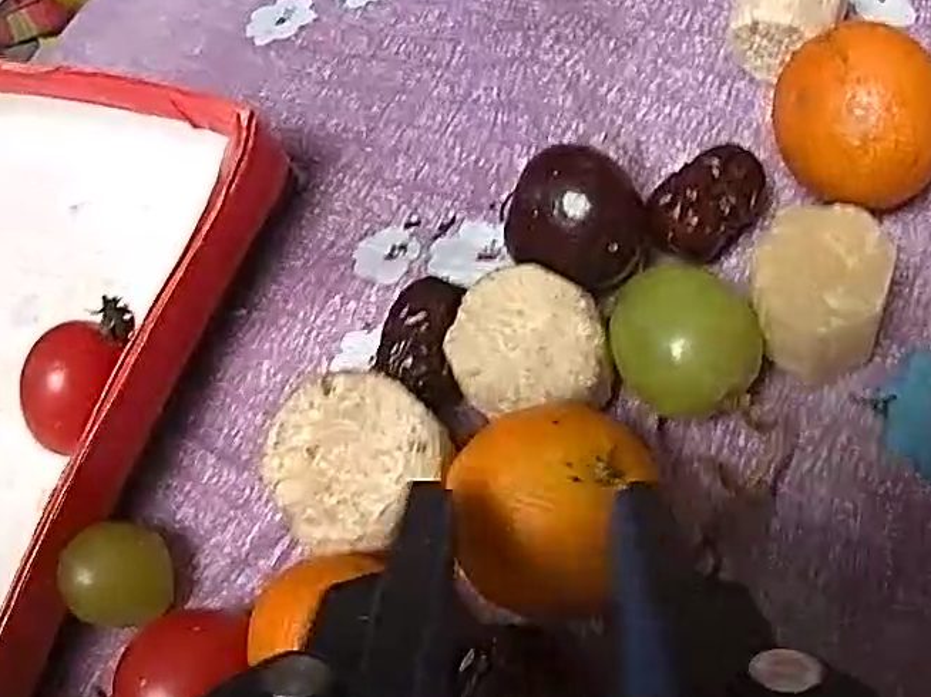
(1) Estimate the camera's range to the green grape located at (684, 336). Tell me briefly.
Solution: Around 5.7 in.
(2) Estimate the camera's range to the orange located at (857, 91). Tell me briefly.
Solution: Around 5.8 in.
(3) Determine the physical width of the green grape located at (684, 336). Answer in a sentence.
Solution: I'd estimate 1.1 in.
